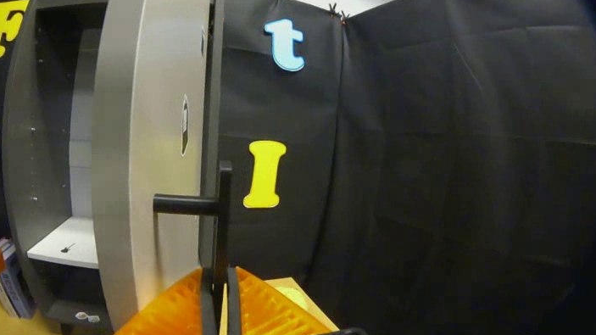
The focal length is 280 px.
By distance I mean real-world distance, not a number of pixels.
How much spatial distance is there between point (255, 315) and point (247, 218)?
3.155 ft

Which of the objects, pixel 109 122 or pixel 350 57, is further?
pixel 350 57

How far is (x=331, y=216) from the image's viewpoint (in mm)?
1164

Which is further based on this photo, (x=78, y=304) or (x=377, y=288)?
(x=377, y=288)

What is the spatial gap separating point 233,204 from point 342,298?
26.49 inches

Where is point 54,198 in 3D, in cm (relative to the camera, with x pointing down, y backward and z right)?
(10.2, -44.3, -55.3)

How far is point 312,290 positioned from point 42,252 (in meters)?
1.124

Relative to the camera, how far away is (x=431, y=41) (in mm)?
824

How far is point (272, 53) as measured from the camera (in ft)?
3.326

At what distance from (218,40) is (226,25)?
0.662m

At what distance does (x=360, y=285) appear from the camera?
100.8cm

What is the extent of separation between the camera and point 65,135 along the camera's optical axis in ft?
1.622

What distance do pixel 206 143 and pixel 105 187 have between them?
325 millimetres

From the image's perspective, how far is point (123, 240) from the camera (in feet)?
0.290

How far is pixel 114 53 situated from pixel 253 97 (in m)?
0.950

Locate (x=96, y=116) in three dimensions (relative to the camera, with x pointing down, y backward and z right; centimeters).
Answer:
(-2.1, -7.9, -7.4)

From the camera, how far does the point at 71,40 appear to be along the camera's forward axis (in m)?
0.439

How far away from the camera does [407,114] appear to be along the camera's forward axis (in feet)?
3.071

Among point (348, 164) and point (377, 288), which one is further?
point (348, 164)

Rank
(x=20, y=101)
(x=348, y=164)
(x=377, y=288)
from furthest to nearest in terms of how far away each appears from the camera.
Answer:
1. (x=348, y=164)
2. (x=377, y=288)
3. (x=20, y=101)

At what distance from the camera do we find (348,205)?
1132 millimetres

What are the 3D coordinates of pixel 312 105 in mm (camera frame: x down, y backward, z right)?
(-290, -1120, 69)

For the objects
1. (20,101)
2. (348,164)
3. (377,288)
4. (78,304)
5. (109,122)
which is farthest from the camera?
(348,164)
